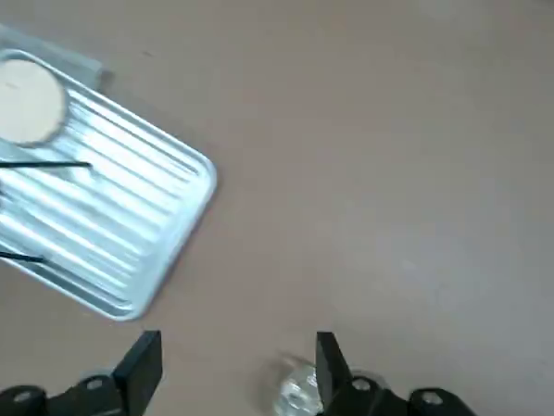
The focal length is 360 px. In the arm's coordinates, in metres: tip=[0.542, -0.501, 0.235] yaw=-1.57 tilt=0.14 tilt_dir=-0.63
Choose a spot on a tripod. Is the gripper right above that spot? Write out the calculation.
Tripod: at (39, 165)
Where the gripper would land: (237, 270)
Offset right in the image ≈ -0.208 m
Offset up in the image ≈ 0.114 m
Image right, in the arm's axes = (cos(yaw), sin(yaw)) = (cos(-1.57), sin(-1.57)) = (0.001, -1.000)
Image up, in the arm's axes = (-sin(yaw), cos(yaw)) = (1.000, 0.001)
Move = offset right * image right + offset up * image up = -0.208 * (0.001, -1.000) + 0.114 * (1.000, 0.001) = (0.114, 0.208) m
New position = tip + move = (0.542, -0.501) + (0.114, 0.208) = (0.656, -0.293) m
Distance to move = sqrt(0.114^2 + 0.208^2) = 0.237 m
Lined up (within 0.02 m)? 0.237 >= 0.02, so no
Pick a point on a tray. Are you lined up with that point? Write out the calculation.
Tray: at (101, 241)
Where the gripper would land: (237, 270)
Offset right in the image ≈ -0.145 m
Offset up in the image ≈ 0.033 m
Image right, in the arm's axes = (cos(yaw), sin(yaw)) = (cos(-1.57), sin(-1.57)) = (0.001, -1.000)
Image up, in the arm's axes = (-sin(yaw), cos(yaw)) = (1.000, 0.001)
Move = offset right * image right + offset up * image up = -0.145 * (0.001, -1.000) + 0.033 * (1.000, 0.001) = (0.033, 0.145) m
New position = tip + move = (0.542, -0.501) + (0.033, 0.145) = (0.575, -0.356) m
Distance to move = sqrt(0.033^2 + 0.145^2) = 0.149 m
Lined up (within 0.02 m)? 0.149 >= 0.02, so no
